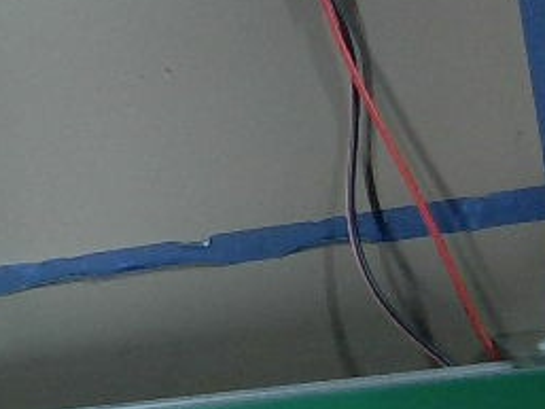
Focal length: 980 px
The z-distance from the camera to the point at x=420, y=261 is 12 in.
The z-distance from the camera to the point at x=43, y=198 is 13 in.
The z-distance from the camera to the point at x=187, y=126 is 12 in.
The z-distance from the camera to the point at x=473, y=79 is 12 in.
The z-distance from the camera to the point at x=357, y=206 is 12 in.
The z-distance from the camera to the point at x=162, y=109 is 12 in.
